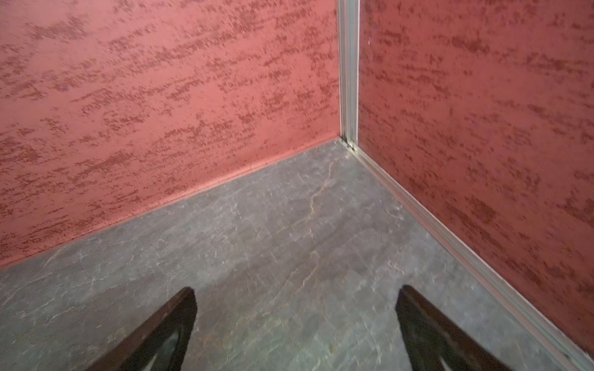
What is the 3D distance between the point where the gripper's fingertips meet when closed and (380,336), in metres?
0.221

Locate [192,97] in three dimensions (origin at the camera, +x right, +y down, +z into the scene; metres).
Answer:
(-0.196, -0.150, 0.405)

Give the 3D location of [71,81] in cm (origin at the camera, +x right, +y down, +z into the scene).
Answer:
(-35.6, -14.7, 33.3)

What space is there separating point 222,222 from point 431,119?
15.99 inches

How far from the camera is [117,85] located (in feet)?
1.166

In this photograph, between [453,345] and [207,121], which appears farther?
[207,121]

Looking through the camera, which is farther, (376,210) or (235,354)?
(376,210)

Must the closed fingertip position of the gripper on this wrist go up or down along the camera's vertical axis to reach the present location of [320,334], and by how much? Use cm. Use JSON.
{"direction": "down", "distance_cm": 12.7}

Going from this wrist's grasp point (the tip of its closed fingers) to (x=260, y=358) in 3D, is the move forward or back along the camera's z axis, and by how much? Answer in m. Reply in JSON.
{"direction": "forward", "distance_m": 0.156}

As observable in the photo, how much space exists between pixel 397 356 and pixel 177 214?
0.447m

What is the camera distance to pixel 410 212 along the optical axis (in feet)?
1.156

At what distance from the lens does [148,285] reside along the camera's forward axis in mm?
349

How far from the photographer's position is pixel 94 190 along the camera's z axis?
443mm

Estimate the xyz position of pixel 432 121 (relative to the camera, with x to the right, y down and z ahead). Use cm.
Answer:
(21.8, -8.7, 32.8)

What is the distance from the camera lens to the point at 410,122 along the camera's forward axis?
0.372 m

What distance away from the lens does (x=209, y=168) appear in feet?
1.653

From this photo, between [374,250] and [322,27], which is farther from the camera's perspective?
[322,27]

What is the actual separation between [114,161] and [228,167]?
8.80 inches

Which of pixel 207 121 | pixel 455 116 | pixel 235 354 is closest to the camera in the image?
pixel 235 354

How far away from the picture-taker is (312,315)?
27.3cm

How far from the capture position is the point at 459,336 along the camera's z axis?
64 millimetres

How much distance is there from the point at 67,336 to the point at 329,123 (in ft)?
2.020

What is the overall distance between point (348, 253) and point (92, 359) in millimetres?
386

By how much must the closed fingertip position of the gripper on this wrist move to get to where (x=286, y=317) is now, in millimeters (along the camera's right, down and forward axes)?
(-8, 120, 182)

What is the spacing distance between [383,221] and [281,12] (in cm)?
39.3

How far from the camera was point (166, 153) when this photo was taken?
17.69 inches

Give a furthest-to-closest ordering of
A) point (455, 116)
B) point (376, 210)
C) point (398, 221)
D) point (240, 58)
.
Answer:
point (240, 58) → point (376, 210) → point (398, 221) → point (455, 116)
